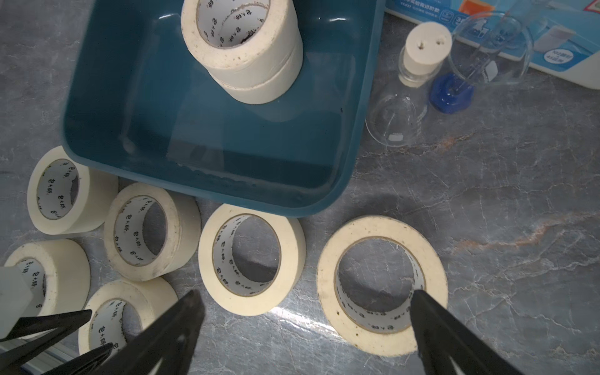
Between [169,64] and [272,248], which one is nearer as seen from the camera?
[272,248]

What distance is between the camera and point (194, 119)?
299 mm

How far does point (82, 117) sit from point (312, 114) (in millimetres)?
294

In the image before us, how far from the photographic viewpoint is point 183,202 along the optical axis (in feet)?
0.865

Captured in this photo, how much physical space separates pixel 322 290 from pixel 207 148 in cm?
22.2

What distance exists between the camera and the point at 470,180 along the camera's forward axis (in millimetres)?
218

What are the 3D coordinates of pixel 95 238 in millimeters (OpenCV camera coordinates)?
(-319, 80, 322)

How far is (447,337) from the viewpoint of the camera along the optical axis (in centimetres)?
7.4

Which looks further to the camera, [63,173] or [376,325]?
[63,173]

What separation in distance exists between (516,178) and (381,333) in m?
0.193

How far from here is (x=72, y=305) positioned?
298 millimetres

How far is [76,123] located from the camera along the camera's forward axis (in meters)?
0.264

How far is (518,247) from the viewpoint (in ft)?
0.667

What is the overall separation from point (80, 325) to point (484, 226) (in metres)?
0.413

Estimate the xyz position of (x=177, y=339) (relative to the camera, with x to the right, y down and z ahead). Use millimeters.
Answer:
(-49, 56, 81)

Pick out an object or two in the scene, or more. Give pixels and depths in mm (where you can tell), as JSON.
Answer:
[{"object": "dark teal storage box", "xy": [84, 129], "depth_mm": 272}, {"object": "stoppered glass flask", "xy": [399, 111]}, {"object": "glass beaker", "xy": [490, 48]}, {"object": "blue cap", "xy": [451, 92], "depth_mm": 221}]

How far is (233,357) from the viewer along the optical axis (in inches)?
10.02
